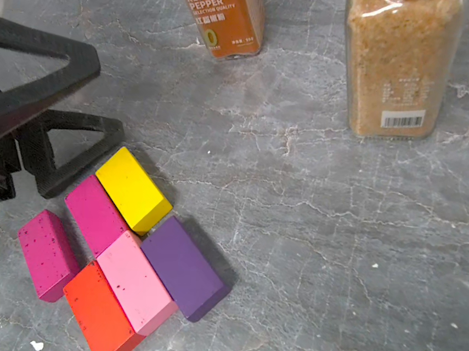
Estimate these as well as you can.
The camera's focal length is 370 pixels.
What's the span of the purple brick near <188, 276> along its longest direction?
0.062 metres
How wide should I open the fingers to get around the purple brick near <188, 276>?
0.029 metres
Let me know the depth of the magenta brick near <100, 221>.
0.260 metres
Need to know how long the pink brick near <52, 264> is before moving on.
0.061 metres
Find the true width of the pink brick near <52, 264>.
0.035 metres
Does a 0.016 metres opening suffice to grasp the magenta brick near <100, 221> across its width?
No
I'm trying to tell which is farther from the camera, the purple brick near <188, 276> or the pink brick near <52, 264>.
The pink brick
